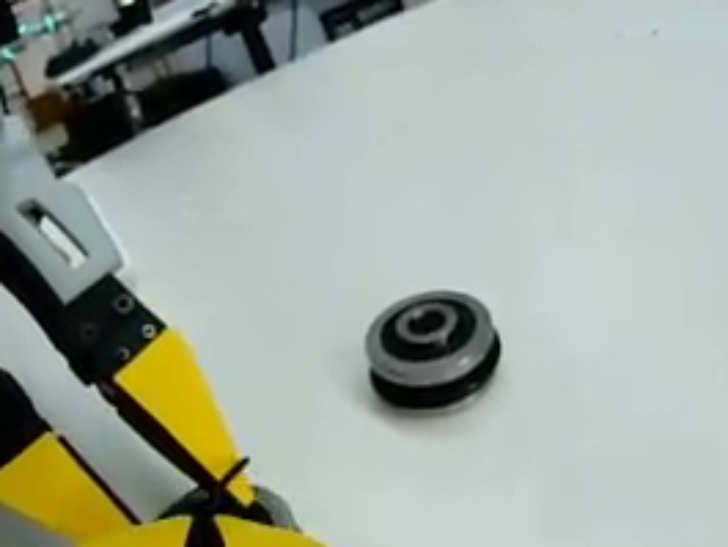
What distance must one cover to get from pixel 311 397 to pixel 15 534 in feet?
0.38

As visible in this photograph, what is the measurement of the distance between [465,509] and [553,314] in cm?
8.4

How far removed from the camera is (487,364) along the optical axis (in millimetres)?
174

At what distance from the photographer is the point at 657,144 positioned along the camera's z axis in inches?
11.39

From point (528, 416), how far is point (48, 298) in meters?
0.14

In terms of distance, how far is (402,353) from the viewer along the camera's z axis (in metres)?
0.18

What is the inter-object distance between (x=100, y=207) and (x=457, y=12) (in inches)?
22.13

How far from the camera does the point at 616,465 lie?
145 millimetres

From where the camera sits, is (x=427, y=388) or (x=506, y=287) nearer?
(x=427, y=388)

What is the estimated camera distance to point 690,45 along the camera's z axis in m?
0.41

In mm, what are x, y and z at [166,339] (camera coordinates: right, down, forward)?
(-49, 17, 138)

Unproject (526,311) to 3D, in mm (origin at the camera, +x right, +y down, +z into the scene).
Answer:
(60, 15, 209)

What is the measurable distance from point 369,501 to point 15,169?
0.458 feet

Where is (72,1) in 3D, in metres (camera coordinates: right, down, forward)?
(-2.238, -2.201, 3.850)

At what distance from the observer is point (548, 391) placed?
0.17 meters

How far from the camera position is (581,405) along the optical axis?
0.17 m

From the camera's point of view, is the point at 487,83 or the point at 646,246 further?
the point at 487,83

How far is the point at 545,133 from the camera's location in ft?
1.10

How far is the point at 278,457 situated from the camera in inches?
6.96

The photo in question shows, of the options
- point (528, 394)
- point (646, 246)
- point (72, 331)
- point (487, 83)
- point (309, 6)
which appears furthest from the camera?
point (309, 6)

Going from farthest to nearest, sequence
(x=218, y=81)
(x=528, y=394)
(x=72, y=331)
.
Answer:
(x=218, y=81)
(x=528, y=394)
(x=72, y=331)

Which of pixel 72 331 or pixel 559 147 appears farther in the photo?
pixel 559 147

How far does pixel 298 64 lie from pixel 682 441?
65.8cm
